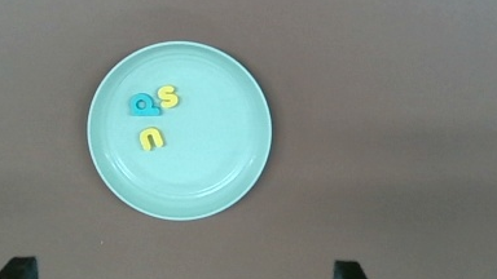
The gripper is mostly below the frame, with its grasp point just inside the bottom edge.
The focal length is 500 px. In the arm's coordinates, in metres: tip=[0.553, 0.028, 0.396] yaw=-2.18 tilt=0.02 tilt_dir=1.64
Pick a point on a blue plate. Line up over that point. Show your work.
Blue plate: at (215, 133)
Where the gripper would land: (214, 99)
Offset right in the picture ≈ 0.001 m
Offset up in the picture ≈ -0.040 m
Picture right, in the arm's axes = (cos(yaw), sin(yaw)) = (cos(-2.18), sin(-2.18)) = (-0.572, -0.820)
Picture up, in the arm's axes = (-sin(yaw), cos(yaw)) = (0.820, -0.572)
Move = offset right * picture right + offset up * picture up = 0.001 * (-0.572, -0.820) + (-0.040) * (0.820, -0.572) = (-0.033, 0.022) m
Target = tip + move = (0.553, 0.028) + (-0.033, 0.022) = (0.520, 0.050) m
Distance to move = sqrt((-0.033)^2 + 0.022^2) = 0.040 m
Lined up before the move (within 0.02 m)? 0.040 >= 0.02, so no
